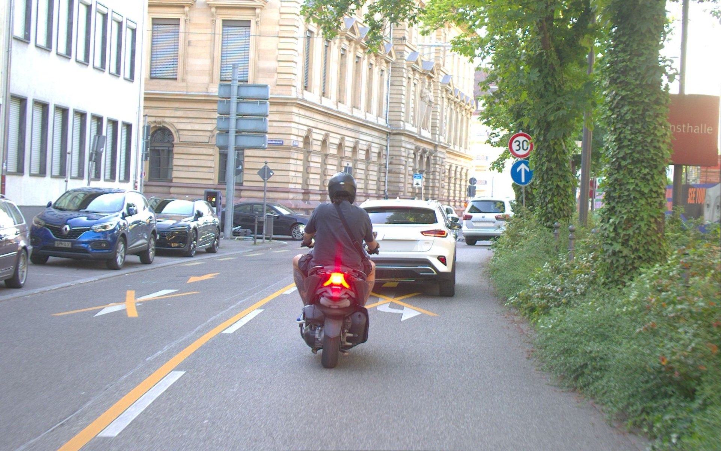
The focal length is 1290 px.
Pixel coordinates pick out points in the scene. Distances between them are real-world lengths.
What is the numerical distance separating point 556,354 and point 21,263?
1023cm

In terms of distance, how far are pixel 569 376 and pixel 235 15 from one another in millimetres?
48851

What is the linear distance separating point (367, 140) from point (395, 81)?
28.5 feet

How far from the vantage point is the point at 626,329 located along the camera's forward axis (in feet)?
32.7

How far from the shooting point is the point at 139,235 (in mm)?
26322

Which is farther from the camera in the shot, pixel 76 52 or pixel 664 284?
pixel 76 52

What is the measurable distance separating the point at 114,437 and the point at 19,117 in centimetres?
2567

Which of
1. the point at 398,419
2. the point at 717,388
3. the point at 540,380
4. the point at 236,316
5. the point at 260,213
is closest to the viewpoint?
the point at 717,388

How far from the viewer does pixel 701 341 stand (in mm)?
7778

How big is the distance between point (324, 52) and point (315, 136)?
13.8 feet

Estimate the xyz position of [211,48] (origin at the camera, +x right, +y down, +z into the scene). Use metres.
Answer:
(-6.63, -7.73, 58.01)

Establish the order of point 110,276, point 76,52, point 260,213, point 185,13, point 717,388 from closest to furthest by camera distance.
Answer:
point 717,388 → point 110,276 → point 76,52 → point 260,213 → point 185,13

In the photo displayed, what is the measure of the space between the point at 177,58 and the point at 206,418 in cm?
5091

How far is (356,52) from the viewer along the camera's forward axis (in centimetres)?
6737

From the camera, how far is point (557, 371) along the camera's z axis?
439 inches

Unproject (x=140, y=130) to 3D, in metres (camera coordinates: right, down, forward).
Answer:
(-7.61, -3.14, 44.98)

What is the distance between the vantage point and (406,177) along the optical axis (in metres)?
78.6

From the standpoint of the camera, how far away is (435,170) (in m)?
76.2

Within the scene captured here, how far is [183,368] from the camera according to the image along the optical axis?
10992 mm

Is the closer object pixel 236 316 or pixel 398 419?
pixel 398 419

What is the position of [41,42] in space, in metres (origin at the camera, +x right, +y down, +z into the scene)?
(-8.33, -4.66, 33.84)

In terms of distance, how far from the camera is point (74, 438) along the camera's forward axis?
311 inches

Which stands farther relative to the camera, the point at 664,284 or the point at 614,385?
the point at 664,284
